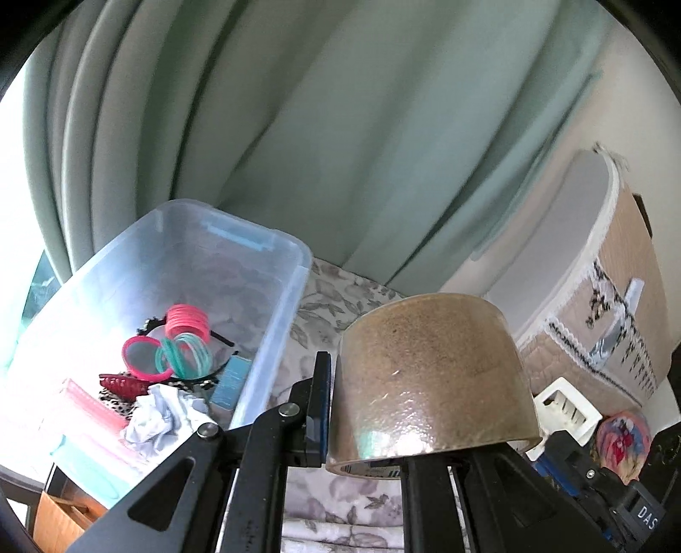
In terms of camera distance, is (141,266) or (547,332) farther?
(547,332)

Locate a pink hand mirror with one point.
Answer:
(143, 353)

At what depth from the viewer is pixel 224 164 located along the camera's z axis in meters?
0.411

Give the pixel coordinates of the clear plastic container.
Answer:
[273,306]

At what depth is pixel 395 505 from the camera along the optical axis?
0.854 ft

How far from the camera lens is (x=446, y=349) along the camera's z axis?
7.3 cm

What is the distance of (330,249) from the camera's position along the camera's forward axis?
0.554 meters

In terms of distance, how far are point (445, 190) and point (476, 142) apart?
0.353 feet

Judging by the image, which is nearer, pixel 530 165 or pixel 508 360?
pixel 508 360

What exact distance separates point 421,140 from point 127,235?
0.437m

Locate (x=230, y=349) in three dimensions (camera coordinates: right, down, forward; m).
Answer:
(-0.158, 0.085, 0.352)

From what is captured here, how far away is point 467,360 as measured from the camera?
0.070m

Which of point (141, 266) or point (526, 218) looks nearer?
point (141, 266)

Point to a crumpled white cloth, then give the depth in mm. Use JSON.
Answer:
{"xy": [164, 415], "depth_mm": 173}

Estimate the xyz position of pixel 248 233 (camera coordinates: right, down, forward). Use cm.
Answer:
(-11.4, -7.2, 31.0)

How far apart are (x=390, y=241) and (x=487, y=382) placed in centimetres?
46.3

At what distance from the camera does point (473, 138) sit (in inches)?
13.12

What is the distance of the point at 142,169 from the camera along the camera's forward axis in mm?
271

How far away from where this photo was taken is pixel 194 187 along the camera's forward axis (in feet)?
1.356

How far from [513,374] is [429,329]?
34 millimetres
